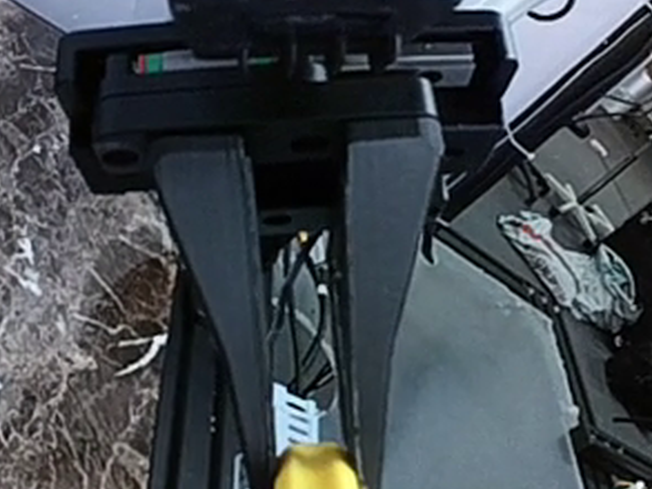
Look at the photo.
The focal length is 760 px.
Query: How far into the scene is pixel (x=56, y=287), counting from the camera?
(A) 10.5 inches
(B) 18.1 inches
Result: B
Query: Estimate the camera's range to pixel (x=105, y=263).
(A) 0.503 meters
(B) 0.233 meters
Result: A
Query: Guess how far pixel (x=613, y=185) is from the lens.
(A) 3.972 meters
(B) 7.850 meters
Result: A
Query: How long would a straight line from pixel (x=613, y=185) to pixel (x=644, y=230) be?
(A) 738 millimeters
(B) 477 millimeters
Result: B
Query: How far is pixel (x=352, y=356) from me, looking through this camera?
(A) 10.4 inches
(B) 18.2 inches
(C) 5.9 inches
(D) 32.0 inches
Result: C
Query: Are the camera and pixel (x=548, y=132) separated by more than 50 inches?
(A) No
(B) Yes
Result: A
